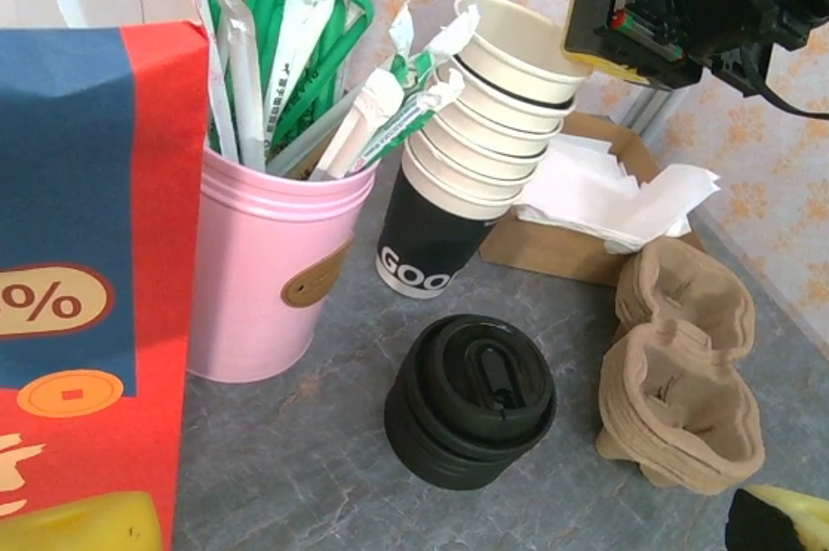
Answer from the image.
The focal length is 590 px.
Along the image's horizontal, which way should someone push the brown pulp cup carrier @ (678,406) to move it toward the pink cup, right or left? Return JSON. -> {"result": "left"}
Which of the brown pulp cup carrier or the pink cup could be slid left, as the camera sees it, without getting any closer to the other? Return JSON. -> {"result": "the pink cup"}
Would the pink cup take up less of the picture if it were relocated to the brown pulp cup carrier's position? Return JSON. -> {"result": "yes"}
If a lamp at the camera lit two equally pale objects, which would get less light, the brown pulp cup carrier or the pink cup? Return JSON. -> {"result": "the brown pulp cup carrier"}
